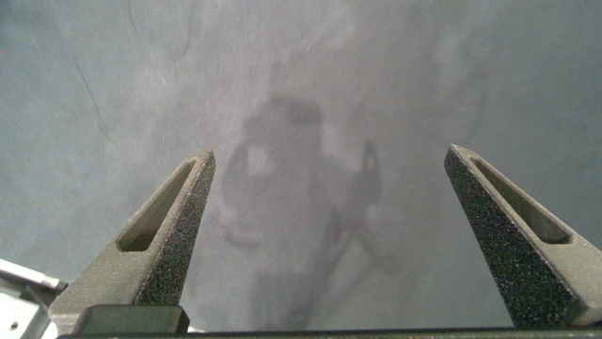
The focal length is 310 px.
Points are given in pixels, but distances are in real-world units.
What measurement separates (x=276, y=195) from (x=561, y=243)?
19.6cm

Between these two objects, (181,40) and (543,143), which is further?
(543,143)

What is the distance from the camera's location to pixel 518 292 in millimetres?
82

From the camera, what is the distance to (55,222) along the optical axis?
248 mm

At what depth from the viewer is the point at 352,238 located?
0.264 metres

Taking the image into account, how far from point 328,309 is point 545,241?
0.734ft

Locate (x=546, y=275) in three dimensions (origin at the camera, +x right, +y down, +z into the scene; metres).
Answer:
(0.057, 0.025, 0.072)

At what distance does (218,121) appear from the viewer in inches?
9.45

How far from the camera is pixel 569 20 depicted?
238mm

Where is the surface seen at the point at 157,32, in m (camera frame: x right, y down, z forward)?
(-0.110, -0.102, 0.226)

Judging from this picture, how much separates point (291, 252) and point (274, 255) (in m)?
0.015

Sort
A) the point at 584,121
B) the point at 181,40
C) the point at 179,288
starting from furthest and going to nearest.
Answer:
1. the point at 584,121
2. the point at 181,40
3. the point at 179,288

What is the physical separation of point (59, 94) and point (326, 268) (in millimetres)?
254

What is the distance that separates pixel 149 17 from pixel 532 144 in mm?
322

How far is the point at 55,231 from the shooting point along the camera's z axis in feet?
0.819

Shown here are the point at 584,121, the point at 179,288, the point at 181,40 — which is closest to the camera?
the point at 179,288

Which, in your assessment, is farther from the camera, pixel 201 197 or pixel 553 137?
pixel 553 137

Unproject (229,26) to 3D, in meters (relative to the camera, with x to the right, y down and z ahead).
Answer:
(-0.057, -0.107, 0.227)

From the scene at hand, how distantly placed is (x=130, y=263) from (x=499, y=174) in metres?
0.112

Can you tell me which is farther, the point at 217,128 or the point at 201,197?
the point at 217,128

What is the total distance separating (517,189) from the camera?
0.310 ft

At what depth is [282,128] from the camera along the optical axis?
0.799ft

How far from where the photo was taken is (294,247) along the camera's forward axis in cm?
26.3
